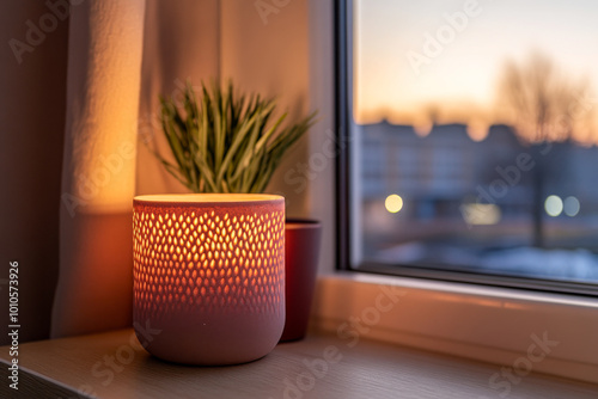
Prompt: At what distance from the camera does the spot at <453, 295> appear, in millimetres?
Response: 708

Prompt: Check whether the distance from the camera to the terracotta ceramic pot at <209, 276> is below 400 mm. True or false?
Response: false

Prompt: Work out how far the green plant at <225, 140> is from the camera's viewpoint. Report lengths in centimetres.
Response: 75.5

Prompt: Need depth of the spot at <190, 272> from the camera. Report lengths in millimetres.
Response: 657

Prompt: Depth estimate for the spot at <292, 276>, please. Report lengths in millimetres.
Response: 724

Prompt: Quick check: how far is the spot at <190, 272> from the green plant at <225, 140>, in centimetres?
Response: 13.4

